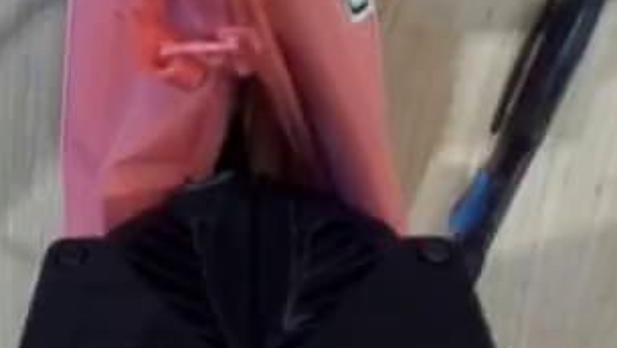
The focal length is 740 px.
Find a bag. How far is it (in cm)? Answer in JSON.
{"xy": [223, 25], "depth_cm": 17.3}
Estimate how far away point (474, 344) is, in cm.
12.8
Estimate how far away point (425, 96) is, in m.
0.239
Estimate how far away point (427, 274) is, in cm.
14.4
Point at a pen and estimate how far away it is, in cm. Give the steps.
Location: (559, 35)
Endpoints: (501, 105), (547, 127)
Apparent size = √((547 − 501)² + (127 − 105)²) = 51 px
True size ≈ 1.5 cm
Distance from the camera = focal length × true size ÷ apparent size = 740 × 1.5 ÷ 51 = 21.8 cm
